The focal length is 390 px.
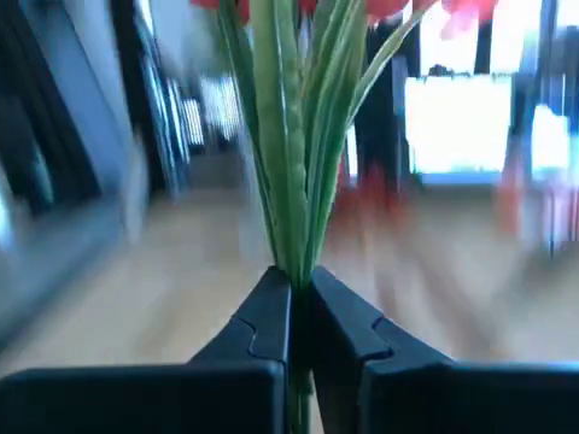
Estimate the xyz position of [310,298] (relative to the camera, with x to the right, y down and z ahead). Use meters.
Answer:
(0.005, 0.018, 0.089)

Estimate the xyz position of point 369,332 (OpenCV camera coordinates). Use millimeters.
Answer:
(14, 20, 69)

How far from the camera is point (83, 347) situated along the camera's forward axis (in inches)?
13.53

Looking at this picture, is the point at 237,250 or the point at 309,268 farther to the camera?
the point at 237,250

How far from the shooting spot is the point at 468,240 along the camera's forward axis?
1.690ft

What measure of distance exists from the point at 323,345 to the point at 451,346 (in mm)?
295

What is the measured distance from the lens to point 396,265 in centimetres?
46.4

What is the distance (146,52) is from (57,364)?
1.431 ft

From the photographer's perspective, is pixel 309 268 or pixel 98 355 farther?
pixel 98 355

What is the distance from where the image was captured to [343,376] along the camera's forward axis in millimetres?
68

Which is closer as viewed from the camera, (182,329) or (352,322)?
(352,322)

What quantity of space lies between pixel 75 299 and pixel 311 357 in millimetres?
414

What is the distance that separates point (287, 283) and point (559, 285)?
423mm

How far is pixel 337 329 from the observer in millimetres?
71

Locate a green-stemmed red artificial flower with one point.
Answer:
[288,158]

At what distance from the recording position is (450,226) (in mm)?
558

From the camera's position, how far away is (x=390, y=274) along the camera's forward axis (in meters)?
0.447

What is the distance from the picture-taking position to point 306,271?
0.101 metres
